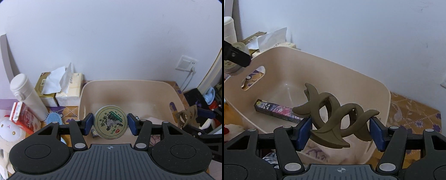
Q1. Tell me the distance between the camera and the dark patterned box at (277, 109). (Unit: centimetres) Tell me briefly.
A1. Its depth is about 34.2 centimetres.

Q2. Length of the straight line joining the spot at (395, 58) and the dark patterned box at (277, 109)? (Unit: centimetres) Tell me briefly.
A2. About 32.6 centimetres apart.

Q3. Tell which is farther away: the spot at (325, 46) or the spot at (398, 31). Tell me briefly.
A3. The spot at (325, 46) sits farther back.

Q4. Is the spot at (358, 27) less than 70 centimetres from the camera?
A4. Yep

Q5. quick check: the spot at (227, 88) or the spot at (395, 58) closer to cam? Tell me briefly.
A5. Closer: the spot at (227, 88)

